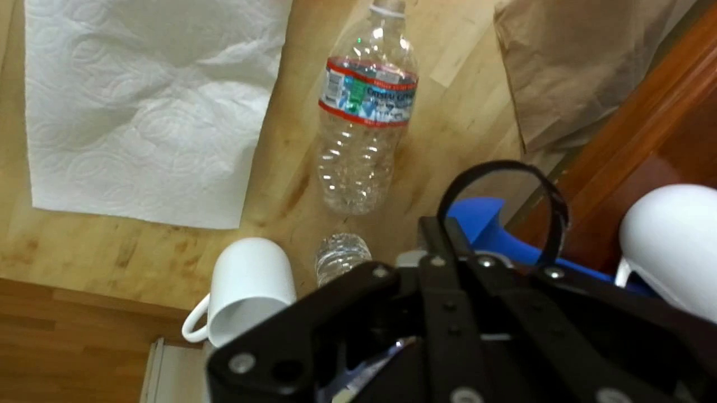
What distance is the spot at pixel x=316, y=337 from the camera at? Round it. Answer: Estimated at 4 in.
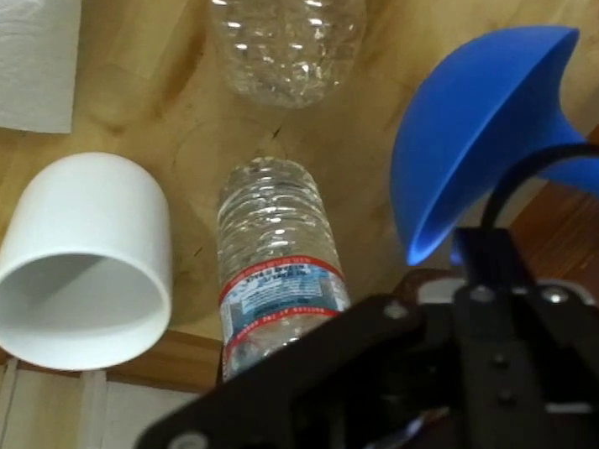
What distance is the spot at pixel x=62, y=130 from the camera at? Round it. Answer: Estimated at 14 in.
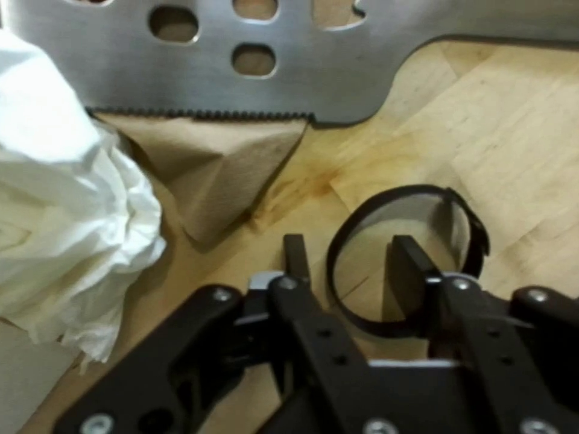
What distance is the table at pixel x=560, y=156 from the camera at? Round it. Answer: Estimated at 7 in.
